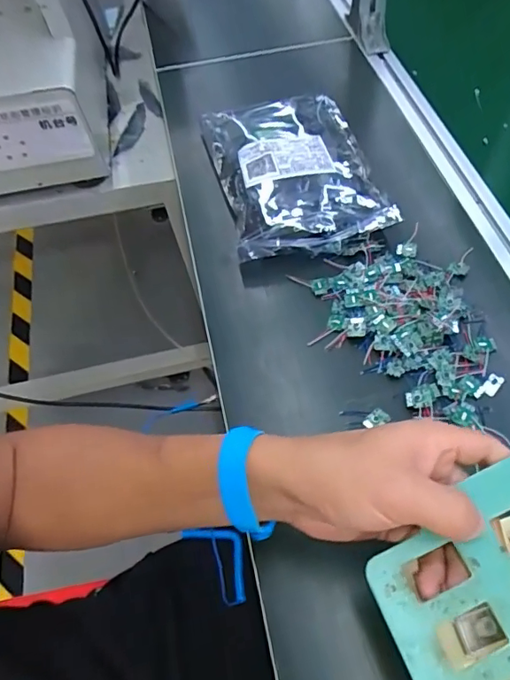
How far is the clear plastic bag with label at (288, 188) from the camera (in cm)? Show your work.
Endpoints: (283, 99), (332, 256)
Real span ≈ 18.6 cm
Apparent span = √((332 − 283)² + (256 − 99)²) = 164 px
Focal length ≈ 500 px
Distance from the camera = focal length × real span ÷ apparent span = 500 × 18.6 ÷ 164 = 56.7 cm
